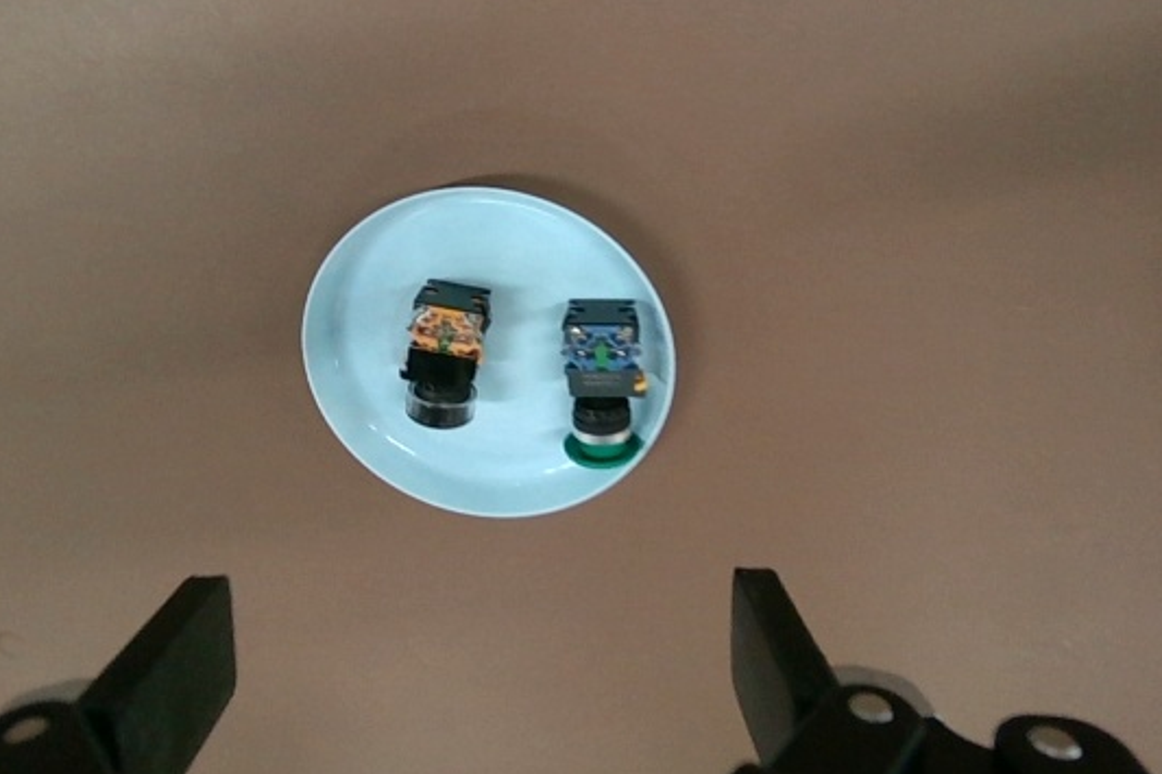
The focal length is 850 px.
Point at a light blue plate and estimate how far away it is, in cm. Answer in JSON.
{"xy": [362, 391], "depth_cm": 44.2}
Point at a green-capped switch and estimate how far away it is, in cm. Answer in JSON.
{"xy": [604, 373], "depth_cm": 39.2}
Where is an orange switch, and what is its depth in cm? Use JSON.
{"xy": [450, 349], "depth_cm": 39.5}
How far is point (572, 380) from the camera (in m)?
0.39
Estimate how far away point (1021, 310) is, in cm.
38.9
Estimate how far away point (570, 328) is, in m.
0.39
